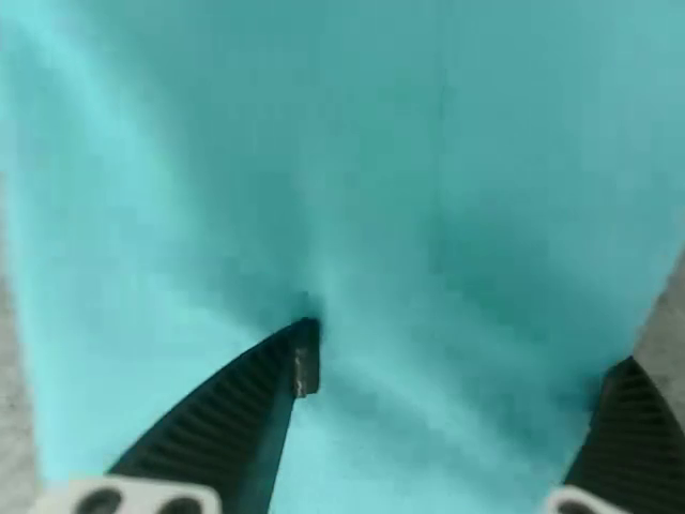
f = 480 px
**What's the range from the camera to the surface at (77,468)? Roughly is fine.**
About 15 cm

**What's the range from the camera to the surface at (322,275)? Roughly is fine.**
About 12 cm

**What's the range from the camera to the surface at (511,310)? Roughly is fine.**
About 12 cm

